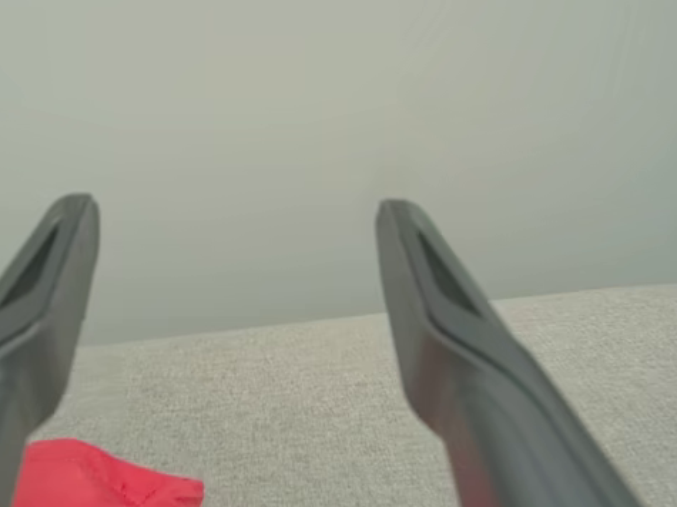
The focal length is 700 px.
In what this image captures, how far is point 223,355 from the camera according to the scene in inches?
17.25

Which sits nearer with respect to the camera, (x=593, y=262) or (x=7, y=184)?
(x=7, y=184)

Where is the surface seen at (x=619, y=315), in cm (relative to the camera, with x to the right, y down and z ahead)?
(16.4, 3.5, 46.1)

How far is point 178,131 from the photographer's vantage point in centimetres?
59.7

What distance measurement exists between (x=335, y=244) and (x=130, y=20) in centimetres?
27.7

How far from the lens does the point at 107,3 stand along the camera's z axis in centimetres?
53.4

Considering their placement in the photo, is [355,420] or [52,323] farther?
[355,420]

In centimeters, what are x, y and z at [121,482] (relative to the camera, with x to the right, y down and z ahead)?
(-9.3, 9.8, 30.6)

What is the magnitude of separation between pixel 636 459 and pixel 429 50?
0.36 m

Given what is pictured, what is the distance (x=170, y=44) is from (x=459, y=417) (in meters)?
0.54

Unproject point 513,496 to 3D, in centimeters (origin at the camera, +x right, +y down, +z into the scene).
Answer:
(1.5, 2.2, 7.1)

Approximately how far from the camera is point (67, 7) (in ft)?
1.74

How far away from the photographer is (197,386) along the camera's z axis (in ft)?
1.31

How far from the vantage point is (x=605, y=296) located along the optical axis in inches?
19.33

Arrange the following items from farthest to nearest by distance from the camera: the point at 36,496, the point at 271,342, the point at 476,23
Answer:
the point at 476,23 → the point at 271,342 → the point at 36,496

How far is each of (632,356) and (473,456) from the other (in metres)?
0.36

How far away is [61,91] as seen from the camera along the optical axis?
56.5 centimetres

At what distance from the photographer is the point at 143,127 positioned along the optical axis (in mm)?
591

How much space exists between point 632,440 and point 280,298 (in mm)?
385

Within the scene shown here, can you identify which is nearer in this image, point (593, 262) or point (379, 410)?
point (379, 410)

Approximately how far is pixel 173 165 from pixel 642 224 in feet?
1.42

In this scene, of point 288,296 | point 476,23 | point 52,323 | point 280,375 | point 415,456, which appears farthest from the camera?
point 288,296

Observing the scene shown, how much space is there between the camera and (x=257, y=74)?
0.58m
